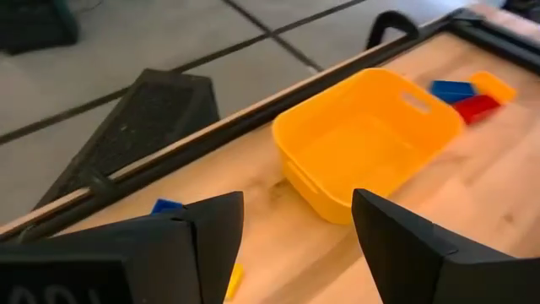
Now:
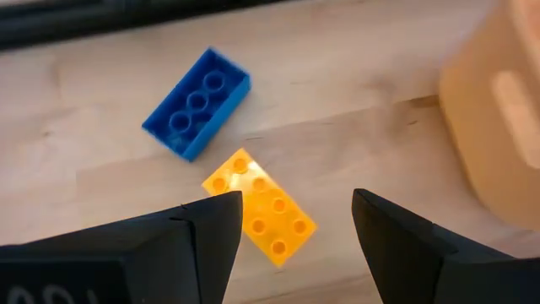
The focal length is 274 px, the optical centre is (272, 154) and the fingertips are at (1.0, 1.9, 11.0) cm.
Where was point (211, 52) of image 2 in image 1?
[160, 200]
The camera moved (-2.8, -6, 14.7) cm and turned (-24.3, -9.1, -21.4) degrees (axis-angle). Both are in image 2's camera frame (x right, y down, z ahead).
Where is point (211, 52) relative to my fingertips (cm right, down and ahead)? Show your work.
Same point in image 1: (160, 200)
Lens distortion: small
Corrected for the turn = (160, 200) rotated by (24.3, 9.1, 21.4) degrees = (217, 48)
Parallax in x = 217 - 211 = 6 px, too small to triangulate
Estimated depth ≈ 17.3 cm
Right of the camera = (x - centre x) · depth / focal length = (211 - 272) · 17.3 / 274 = -3.9 cm
Down from the camera = (y - centre y) · depth / focal length = (52 - 154) · 17.3 / 274 = -6.4 cm
Offset = (right, down, depth) - fingertips = (-3.9, -6.4, 17.3) - (1.0, 1.9, 11.0) = (-4.9, -8.3, 6.3) cm
If I closed now, would that point be between the fingertips? no
